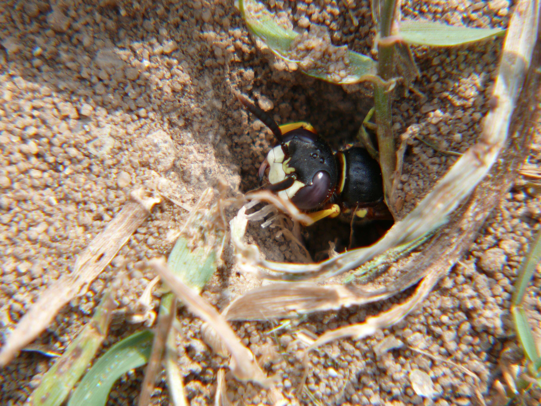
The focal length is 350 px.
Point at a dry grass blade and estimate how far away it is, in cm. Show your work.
Location: (314, 296)
Opposite edges: (223, 310), (424, 275)
Span in the image = √((424 - 223)² + (310 - 275)²) = 204 px
Physical span ≈ 1.1 cm
Depth = focal length · physical span / span in the image = 350 · 1.1 / 204 = 1.9 cm
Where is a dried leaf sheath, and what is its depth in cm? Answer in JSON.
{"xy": [218, 323], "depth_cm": 1.7}
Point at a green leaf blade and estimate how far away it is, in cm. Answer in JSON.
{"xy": [441, 33], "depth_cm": 2.0}
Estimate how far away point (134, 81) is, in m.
0.022
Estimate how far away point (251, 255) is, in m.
0.020
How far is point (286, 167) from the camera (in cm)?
2.8
